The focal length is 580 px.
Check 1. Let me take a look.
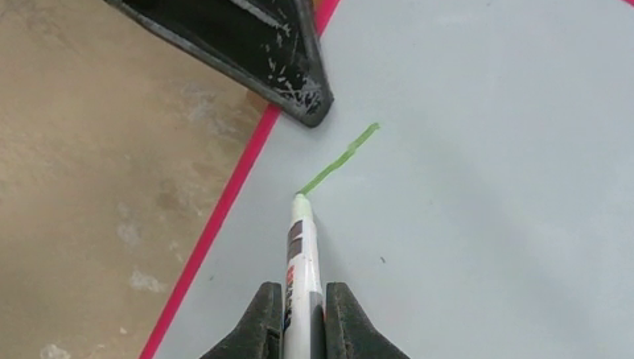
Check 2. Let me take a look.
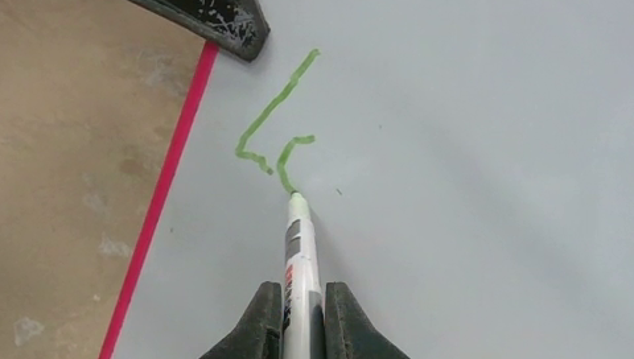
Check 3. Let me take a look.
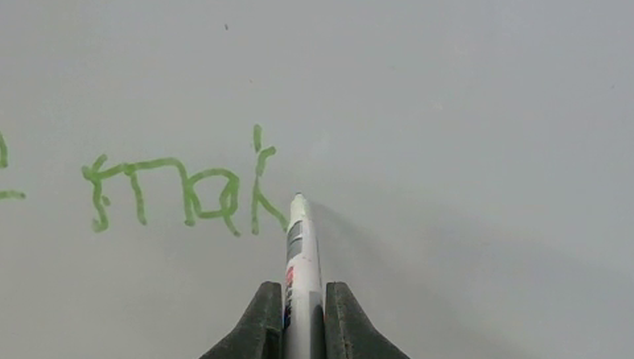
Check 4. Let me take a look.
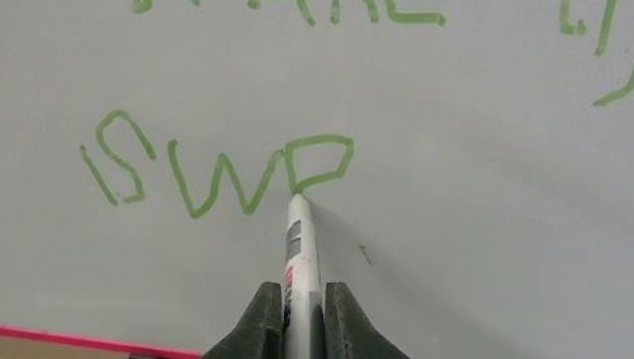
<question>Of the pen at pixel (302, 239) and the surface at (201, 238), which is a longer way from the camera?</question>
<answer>The surface at (201, 238)</answer>
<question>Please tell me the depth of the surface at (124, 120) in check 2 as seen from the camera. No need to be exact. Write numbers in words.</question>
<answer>Forty-one centimetres</answer>
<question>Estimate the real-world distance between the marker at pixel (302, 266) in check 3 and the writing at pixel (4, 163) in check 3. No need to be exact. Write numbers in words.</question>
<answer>Fifteen centimetres</answer>
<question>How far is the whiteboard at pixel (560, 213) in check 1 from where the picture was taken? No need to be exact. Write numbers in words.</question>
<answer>Twenty centimetres</answer>
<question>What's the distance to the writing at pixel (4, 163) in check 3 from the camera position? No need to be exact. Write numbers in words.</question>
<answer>Twenty-three centimetres</answer>
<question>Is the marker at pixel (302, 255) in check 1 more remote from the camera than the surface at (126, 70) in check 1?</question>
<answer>No</answer>
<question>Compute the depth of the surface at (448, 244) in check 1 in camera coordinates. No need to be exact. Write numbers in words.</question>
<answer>Twenty-one centimetres</answer>
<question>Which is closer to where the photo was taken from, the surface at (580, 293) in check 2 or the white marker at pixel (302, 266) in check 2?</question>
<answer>The white marker at pixel (302, 266) in check 2</answer>
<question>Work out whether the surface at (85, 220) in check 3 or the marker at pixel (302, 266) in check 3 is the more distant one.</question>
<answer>The surface at (85, 220) in check 3</answer>
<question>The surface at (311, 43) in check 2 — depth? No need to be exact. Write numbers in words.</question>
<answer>Twenty-one centimetres</answer>
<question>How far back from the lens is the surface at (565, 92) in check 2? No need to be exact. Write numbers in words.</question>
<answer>Twenty centimetres</answer>
